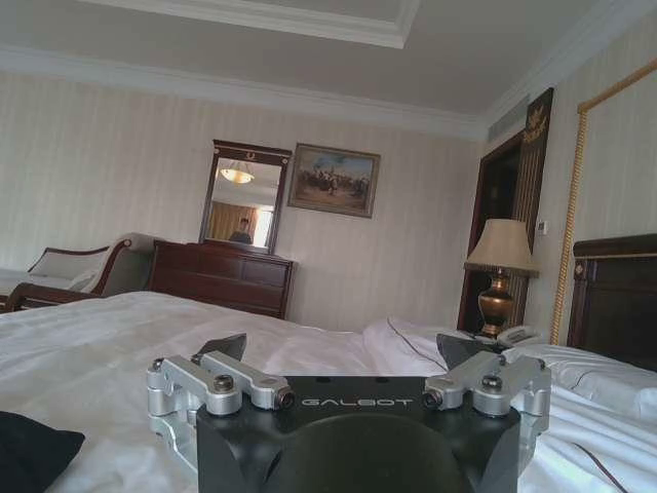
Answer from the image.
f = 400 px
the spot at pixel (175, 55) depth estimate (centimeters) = 350
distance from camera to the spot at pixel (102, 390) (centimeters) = 65
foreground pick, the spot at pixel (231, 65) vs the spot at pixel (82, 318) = spot at pixel (82, 318)
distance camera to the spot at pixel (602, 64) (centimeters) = 216
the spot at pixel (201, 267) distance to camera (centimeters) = 330
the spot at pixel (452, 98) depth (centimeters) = 350
